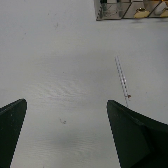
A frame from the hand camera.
Input: How far ahead along the tool axis is the pencil at (x=121, y=78) from the TCP?
Output: The pencil at (x=121, y=78): 171 millimeters.
Input: how far left-right is the pencil at (x=121, y=78) relative to the hand
Output: Something like 141 millimeters right.
